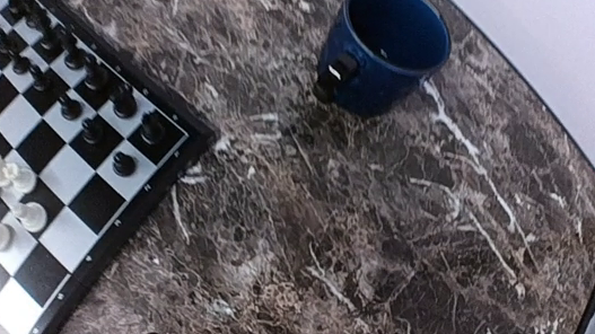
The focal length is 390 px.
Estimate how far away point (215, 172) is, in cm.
27.8
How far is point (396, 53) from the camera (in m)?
0.337
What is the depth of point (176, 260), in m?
0.249
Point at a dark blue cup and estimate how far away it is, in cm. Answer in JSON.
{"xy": [387, 41], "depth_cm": 33.6}
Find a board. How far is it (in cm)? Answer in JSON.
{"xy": [36, 280], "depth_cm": 19.5}
